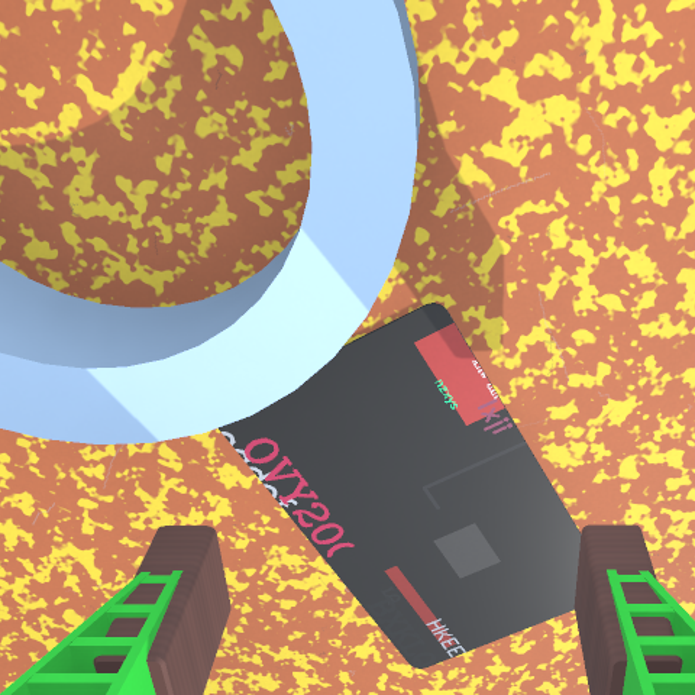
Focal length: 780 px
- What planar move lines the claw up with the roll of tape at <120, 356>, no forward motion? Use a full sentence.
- Depth aside, aligning with the roll of tape needs a move of 46 millimetres to the left and 38 millimetres up.
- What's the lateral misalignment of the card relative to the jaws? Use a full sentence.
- Lining my fingers up with the card takes a sideways move of 2 millimetres to the right.
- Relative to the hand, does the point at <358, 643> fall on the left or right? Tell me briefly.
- Measured against the claw, the point at <358, 643> lies left.
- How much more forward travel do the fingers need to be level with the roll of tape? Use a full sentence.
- Looking down the gripper's axis, the fingertips are behind the roll of tape by 10 millimetres.
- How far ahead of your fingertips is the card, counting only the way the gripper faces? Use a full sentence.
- Moving straight along its axis, the tool tip reaches the level of the card after 29 millimetres.
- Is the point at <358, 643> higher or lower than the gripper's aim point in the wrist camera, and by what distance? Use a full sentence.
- Relative to where the jaws point in the wrist view, the point at <358, 643> is 53 millimetres down.
